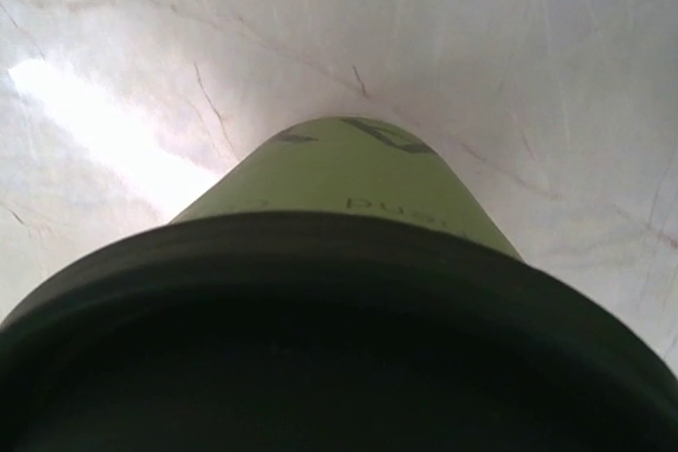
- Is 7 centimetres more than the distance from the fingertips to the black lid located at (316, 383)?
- yes
